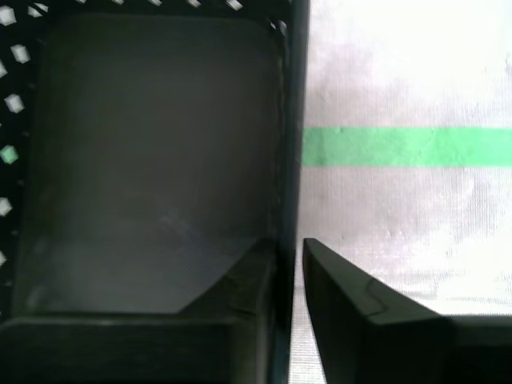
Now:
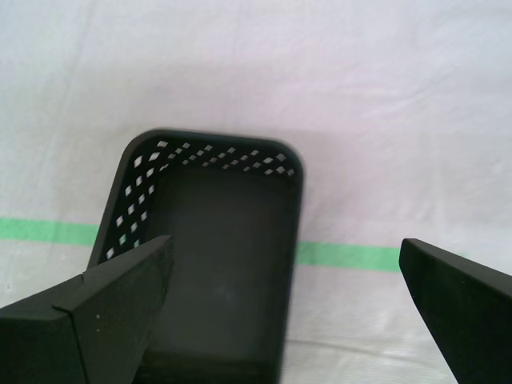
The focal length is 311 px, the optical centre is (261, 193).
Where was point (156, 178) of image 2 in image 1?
[28, 31]
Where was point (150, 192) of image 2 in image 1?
[21, 59]
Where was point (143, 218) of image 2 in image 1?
[16, 108]
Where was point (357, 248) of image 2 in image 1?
[395, 132]
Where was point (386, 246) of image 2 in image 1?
[441, 125]
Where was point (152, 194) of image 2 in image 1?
[28, 64]
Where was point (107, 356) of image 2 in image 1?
on the gripper
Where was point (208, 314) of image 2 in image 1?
[154, 258]
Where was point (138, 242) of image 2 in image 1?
[10, 150]
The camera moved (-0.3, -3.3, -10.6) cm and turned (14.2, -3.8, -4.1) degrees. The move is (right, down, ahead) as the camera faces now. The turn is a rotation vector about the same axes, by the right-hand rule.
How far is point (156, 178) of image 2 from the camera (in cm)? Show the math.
Same point in image 1: (28, 31)
Lens distortion: small
Corrected for the turn = (28, 31) rotated by (-14.2, 3.8, 4.1) degrees = (86, 111)
Disparity in x = 86 - 156 = -70 px
Pixels from centre = 86 - 261 = -175 px
Depth = (focal length * move right - pixels from centre * move ahead) / disparity = (311 * (-0.3) - (-175) * (-10.6)) / (-70) = (-93.3 - 1855) / (-70) = -1948.3 / (-70) = 27.8 cm
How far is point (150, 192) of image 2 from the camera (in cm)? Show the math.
Same point in image 1: (21, 59)
Lens distortion: small
Corrected for the turn = (21, 59) rotated by (-14.2, 3.8, 4.1) degrees = (74, 133)
Disparity in x = 74 - 150 = -76 px
Pixels from centre = 74 - 261 = -187 px
Depth = (focal length * move right - pixels from centre * move ahead) / disparity = (311 * (-0.3) - (-187) * (-10.6)) / (-76) = (-93.3 - 1982.2) / (-76) = -2075.5 / (-76) = 27.3 cm
